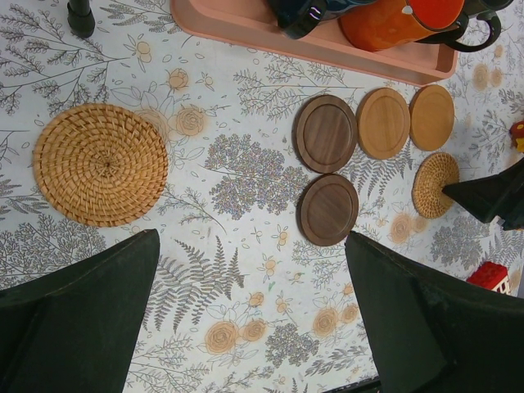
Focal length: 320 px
### Suppose a robot drags the tan coaster at (431,108) a little to the left. Relative to the image, is that away from the centre or toward the centre?
Toward the centre.

### Turn this picture through a full turn: is the tan coaster at (431,108) then on the left or right of it?
Right.

### If the camera pans steadily, which direction, right or left, keeps the larger woven coaster at (101,157) in view the longest?
Left.

